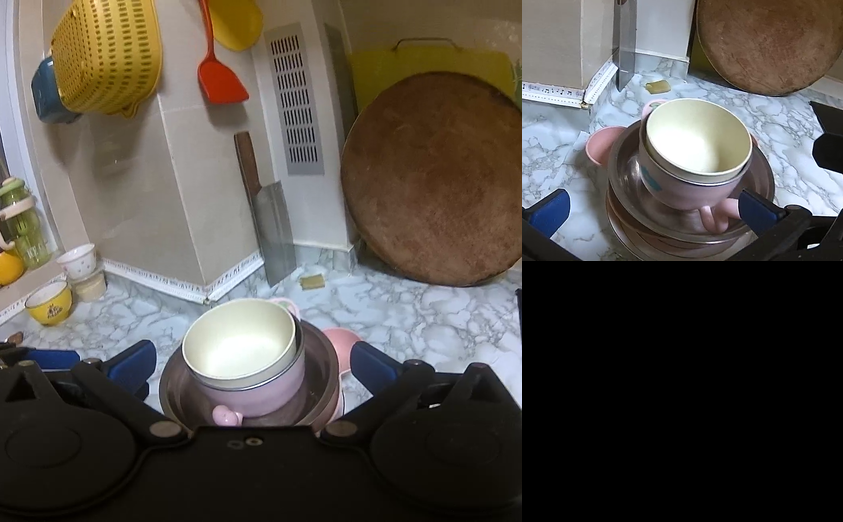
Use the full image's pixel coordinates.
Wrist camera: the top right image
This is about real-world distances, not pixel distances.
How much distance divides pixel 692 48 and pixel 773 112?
244mm

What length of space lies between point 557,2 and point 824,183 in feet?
1.72

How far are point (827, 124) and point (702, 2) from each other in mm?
417

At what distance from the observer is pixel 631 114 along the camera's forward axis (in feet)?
1.59

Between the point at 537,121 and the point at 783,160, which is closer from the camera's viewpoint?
the point at 537,121

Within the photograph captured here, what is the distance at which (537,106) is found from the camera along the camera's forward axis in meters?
0.39

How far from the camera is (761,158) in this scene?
1.066ft

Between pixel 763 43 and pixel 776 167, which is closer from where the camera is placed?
pixel 776 167

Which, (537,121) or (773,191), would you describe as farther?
(537,121)

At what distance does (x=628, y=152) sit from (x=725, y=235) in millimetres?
146

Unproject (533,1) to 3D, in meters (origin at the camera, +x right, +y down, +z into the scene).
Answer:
(-0.205, -0.182, 0.295)

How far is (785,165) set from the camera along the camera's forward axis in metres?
0.45

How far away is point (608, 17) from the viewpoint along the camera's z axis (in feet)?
1.38

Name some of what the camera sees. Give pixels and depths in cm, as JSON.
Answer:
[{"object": "wider steel plate", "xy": [622, 231], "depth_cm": 26.2}, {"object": "small pink cup", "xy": [597, 146], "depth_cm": 33.1}, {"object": "cream-coloured round bowl", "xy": [698, 140], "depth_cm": 31.7}, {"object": "round brown wooden chopping board", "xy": [773, 20], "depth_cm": 51.7}, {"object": "shallow round steel dish", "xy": [761, 171], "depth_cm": 31.7}]

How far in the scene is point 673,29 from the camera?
55.5 centimetres

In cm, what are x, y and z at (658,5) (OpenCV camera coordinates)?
(-4.6, -26.8, 52.3)

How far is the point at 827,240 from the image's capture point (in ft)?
0.24

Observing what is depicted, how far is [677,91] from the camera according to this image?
22.92 inches
